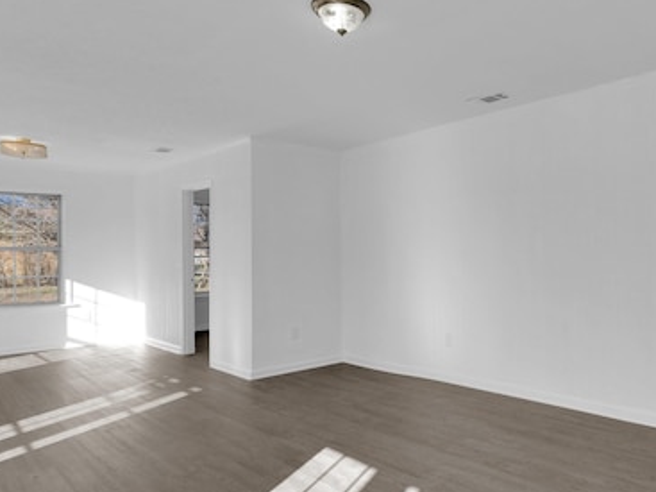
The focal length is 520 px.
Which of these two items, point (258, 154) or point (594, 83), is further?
point (258, 154)

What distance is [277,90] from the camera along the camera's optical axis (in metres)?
4.01

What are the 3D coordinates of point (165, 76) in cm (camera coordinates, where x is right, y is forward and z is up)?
(-105, 379, 114)

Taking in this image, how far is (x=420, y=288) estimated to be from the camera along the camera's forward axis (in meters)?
5.24

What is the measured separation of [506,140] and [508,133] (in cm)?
6

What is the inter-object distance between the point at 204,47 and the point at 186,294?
169 inches

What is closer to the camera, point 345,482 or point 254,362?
point 345,482

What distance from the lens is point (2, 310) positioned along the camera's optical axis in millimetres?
7474

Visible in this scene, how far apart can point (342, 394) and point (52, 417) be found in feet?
7.49

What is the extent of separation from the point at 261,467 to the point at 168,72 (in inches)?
102

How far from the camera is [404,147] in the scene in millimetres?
5422

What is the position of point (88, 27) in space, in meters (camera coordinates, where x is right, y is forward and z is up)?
(-1.23, 3.06, 1.15)

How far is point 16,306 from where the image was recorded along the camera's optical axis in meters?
7.57

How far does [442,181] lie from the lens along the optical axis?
502 cm

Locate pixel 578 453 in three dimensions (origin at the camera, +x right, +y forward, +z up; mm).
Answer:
(1562, 3031, -1298)

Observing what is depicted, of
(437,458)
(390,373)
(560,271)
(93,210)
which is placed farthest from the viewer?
(93,210)

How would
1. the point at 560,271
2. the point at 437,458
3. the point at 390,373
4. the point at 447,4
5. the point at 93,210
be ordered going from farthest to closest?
the point at 93,210 → the point at 390,373 → the point at 560,271 → the point at 437,458 → the point at 447,4

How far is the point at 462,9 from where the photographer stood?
261 cm

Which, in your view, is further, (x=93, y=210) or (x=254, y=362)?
(x=93, y=210)

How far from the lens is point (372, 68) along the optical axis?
3510mm

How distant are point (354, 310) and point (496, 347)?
1.93 metres

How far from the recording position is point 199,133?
5.45 m

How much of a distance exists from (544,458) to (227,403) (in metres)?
2.72
